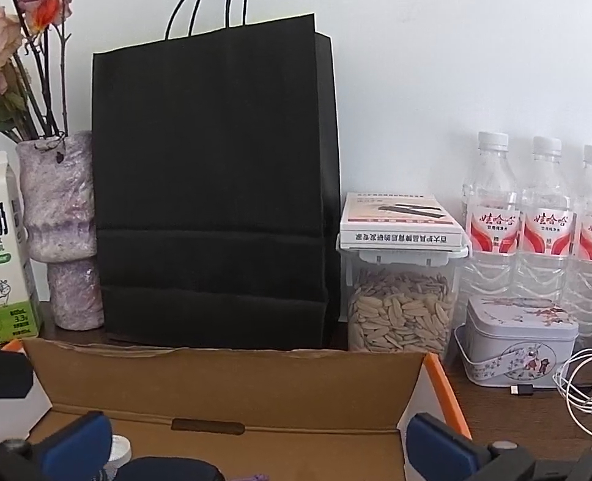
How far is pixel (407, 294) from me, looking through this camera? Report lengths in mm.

about 404 millimetres

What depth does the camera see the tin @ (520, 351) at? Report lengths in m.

about 0.367 metres

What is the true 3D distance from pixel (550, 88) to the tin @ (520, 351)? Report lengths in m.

about 0.292 metres

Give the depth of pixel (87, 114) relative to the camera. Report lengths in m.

about 0.561 metres

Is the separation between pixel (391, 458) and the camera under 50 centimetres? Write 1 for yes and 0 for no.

1

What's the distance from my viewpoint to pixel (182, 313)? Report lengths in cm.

about 46.7 centimetres

